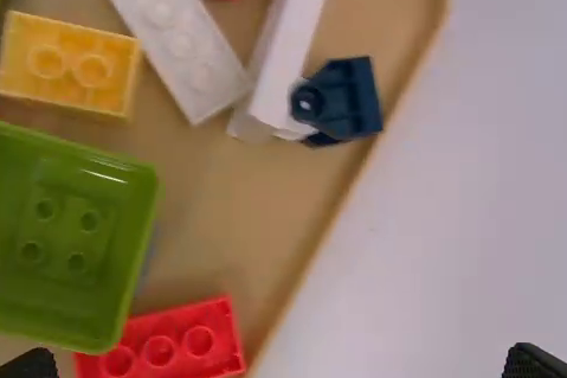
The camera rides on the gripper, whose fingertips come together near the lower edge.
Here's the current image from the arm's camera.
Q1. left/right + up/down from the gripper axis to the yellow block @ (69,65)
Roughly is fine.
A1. 8 centimeters to the left, then 4 centimeters up.

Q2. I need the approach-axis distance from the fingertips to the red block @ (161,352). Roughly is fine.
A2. Approx. 7 centimeters.

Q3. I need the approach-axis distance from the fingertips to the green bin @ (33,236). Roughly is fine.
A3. Approx. 7 centimeters.

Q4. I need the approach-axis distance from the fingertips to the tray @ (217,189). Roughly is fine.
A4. Approx. 12 centimeters.

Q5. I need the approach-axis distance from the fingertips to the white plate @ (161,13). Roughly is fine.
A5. Approx. 14 centimeters.

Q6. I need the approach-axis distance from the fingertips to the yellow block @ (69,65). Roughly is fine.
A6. Approx. 11 centimeters.

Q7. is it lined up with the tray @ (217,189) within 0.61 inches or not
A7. no

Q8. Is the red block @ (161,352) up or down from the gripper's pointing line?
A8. Down.

